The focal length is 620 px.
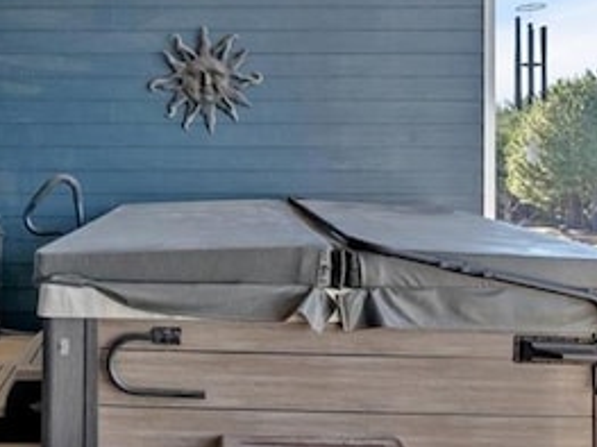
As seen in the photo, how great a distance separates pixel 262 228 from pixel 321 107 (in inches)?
80.6

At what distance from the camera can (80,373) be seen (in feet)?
7.21

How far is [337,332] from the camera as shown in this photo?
2.32 metres

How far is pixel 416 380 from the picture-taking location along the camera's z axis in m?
2.38

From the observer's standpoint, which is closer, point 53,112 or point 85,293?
point 85,293

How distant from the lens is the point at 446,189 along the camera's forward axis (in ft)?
15.7

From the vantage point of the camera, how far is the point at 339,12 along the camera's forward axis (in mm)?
4564

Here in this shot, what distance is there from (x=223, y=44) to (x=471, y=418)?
3064mm

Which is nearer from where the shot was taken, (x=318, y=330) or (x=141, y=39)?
(x=318, y=330)

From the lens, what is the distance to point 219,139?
14.9 feet

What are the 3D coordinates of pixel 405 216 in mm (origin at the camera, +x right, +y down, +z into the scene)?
(574, -56, 3673)

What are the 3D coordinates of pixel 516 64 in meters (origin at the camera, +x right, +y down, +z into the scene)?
(1.63, -1.24, 5.01)

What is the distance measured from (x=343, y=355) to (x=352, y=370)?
7 centimetres

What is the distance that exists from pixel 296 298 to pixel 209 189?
2.48m

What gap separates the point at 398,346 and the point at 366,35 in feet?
9.52

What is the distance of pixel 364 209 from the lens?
387 cm

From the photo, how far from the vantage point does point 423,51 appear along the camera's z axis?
184 inches

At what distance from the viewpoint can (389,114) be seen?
469 cm

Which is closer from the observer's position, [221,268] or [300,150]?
[221,268]

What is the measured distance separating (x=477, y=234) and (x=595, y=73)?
6.85m

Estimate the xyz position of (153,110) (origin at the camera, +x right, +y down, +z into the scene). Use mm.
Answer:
(-1081, -842, 4443)
